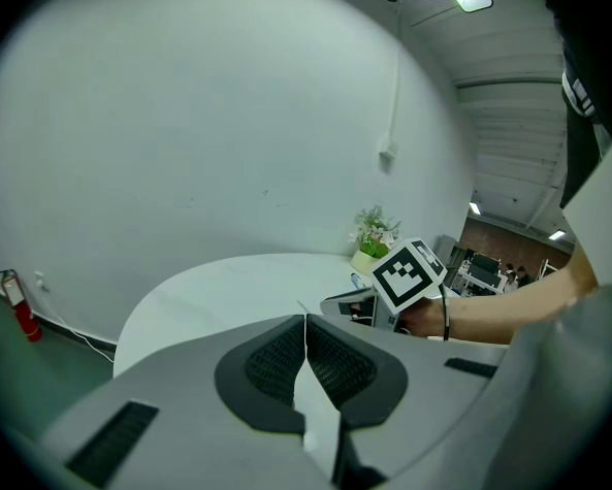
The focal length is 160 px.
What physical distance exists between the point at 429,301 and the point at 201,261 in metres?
0.656

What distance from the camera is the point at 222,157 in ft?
1.420

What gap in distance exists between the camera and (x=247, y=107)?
0.397 meters

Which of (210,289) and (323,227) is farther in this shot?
(323,227)

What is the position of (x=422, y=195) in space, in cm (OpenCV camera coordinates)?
(82.1, -33.9, 92.2)

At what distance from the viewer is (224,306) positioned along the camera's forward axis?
0.281 m

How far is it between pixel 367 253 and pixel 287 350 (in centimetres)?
59.3

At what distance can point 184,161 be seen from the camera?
0.385m

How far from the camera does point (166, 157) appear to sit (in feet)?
1.159

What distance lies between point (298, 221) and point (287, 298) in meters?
0.347

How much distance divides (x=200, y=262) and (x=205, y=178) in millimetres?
304

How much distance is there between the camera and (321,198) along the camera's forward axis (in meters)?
0.632

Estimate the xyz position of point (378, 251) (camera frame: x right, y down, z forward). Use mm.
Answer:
(286, 26, 589)

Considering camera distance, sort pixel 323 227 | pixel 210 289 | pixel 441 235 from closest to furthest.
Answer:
pixel 210 289 → pixel 323 227 → pixel 441 235

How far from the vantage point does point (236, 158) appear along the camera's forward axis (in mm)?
453

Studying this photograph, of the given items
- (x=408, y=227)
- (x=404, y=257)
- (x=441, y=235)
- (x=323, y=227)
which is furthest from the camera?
(x=441, y=235)

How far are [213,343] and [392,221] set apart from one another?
3.280ft

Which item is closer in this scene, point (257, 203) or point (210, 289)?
point (210, 289)

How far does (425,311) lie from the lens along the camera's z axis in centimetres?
17.5

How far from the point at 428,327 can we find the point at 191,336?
35.0cm

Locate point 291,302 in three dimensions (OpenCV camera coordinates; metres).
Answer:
(-0.033, 0.135, 0.354)

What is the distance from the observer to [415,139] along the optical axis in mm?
733

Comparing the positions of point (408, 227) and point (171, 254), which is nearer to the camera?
point (171, 254)
